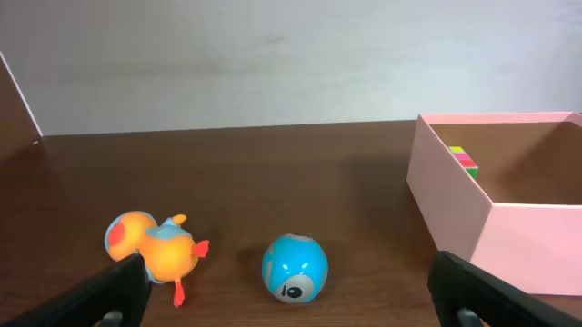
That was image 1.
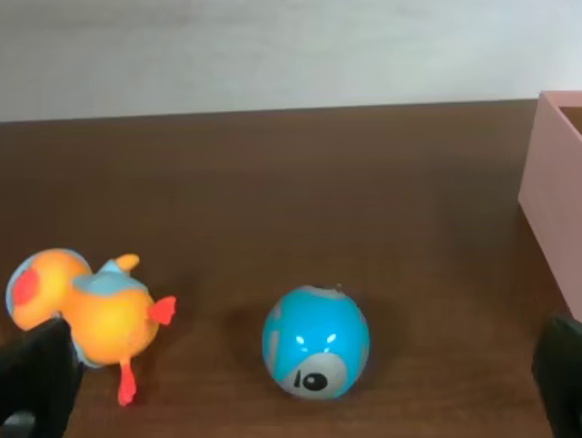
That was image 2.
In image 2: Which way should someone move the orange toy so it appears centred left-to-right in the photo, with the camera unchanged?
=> right
